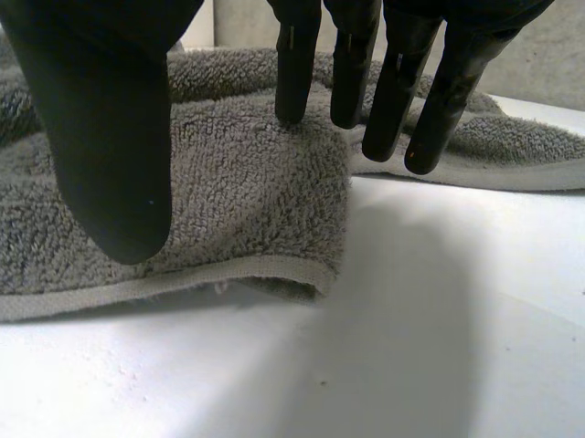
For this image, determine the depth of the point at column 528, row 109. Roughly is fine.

51 centimetres

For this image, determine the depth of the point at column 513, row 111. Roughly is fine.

50 centimetres

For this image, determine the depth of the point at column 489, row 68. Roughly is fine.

57 centimetres

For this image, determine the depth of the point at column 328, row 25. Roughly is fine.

70 centimetres

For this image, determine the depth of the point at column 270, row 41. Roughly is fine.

81 centimetres

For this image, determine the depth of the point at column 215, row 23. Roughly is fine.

87 centimetres

